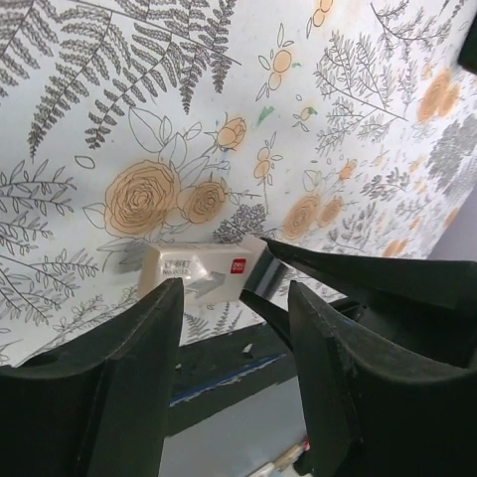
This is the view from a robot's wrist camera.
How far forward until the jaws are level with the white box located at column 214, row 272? About 3.1 cm.
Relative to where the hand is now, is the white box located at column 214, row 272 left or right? Hmm, left.
